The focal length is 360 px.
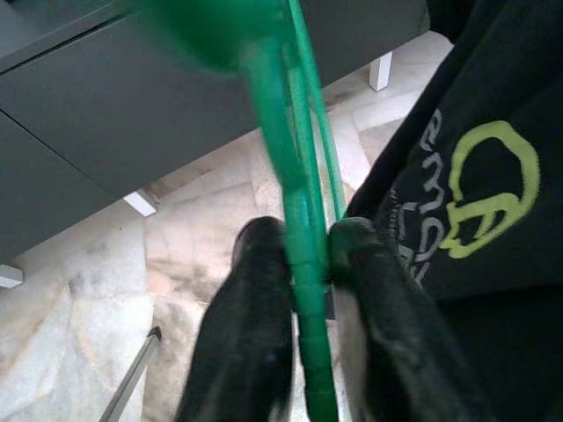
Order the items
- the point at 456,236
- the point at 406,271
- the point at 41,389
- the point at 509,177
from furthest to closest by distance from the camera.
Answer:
the point at 41,389 → the point at 456,236 → the point at 509,177 → the point at 406,271

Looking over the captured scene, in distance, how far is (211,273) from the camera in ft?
2.833

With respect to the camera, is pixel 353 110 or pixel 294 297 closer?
pixel 294 297

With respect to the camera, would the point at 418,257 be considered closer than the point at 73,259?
Yes

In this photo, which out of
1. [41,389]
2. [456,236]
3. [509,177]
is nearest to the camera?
[509,177]

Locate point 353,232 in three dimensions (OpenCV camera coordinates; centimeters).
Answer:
(1.5, 0.5, 8.2)

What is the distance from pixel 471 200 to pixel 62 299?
0.994m

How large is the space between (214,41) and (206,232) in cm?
86.0

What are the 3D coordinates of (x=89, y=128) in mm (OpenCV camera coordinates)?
(-312, -128, 557)

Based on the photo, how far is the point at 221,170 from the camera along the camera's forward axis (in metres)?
0.973

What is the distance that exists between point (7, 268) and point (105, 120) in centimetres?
59.4

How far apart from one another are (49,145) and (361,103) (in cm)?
75.0

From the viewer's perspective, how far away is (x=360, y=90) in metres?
1.005

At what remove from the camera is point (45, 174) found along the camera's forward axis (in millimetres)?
592

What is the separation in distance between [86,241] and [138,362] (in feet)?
1.379

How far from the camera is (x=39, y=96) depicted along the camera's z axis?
1.563ft

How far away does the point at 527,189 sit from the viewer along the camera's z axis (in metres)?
0.174

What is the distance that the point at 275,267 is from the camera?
0.233 ft

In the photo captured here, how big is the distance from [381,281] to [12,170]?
66.8cm

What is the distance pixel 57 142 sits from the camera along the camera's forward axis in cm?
55.2

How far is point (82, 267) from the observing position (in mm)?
922

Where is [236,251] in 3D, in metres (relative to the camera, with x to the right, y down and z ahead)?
(-0.012, 0.009, 0.082)

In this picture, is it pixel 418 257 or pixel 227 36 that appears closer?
pixel 227 36
